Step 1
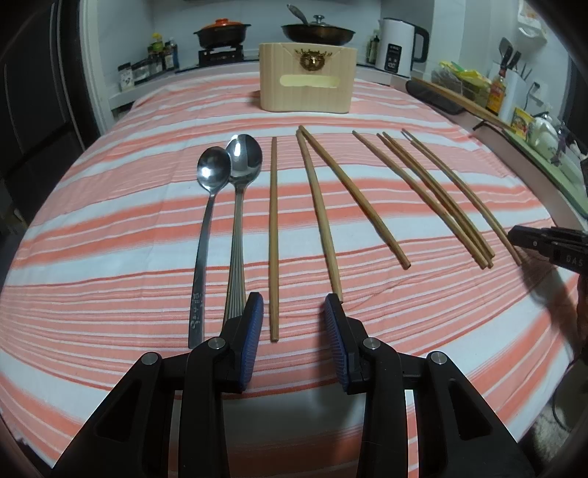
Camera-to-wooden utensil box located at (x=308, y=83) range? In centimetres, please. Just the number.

29.9

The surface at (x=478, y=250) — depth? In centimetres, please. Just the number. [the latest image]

15.0

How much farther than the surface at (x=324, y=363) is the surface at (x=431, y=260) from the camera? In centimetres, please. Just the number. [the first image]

4.3

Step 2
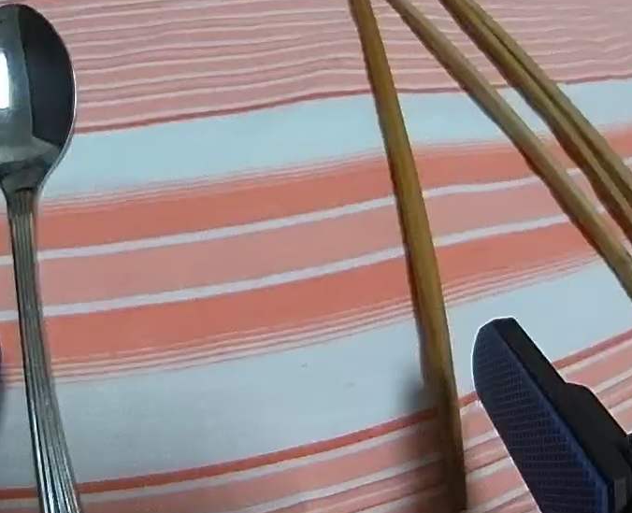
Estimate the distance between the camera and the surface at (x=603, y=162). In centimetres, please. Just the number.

20.0

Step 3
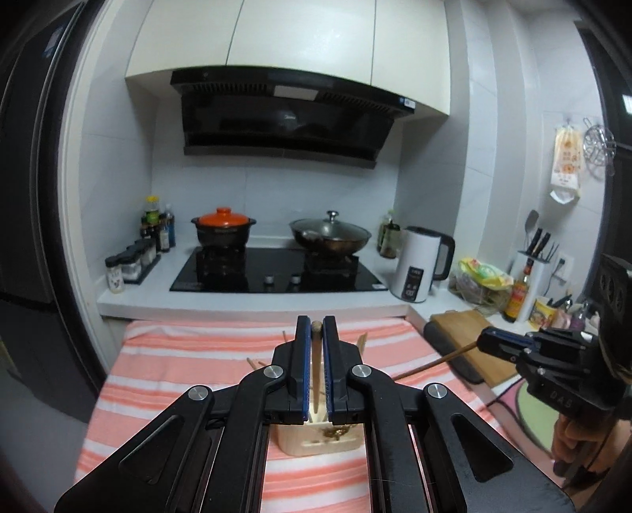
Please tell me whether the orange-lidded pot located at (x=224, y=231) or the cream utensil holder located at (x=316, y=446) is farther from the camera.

orange-lidded pot

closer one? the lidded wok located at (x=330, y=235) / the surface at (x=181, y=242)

lidded wok located at (x=330, y=235)

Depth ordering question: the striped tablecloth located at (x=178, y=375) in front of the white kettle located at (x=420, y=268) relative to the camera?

Yes

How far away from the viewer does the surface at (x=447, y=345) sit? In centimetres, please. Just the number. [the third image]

56.6

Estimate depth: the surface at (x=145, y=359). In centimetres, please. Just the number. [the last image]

45.5

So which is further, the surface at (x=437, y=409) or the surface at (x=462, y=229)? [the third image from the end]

surface at (x=462, y=229)

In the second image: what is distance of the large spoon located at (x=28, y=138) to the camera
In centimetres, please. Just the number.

14.9

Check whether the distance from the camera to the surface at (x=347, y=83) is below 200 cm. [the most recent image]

Yes

